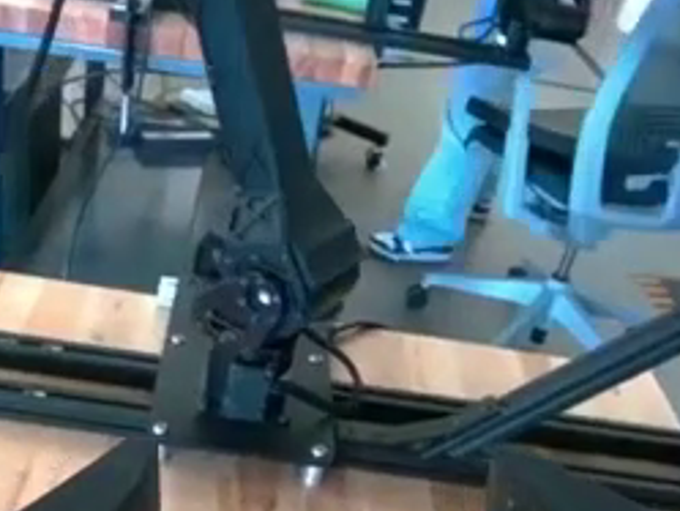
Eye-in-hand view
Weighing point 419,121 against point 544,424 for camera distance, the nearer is point 544,424.
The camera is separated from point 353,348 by 0.742 m.
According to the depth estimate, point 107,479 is 0.089 m from the camera.
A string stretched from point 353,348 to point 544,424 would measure 0.168 m.
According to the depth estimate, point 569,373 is 0.594 m from the camera.
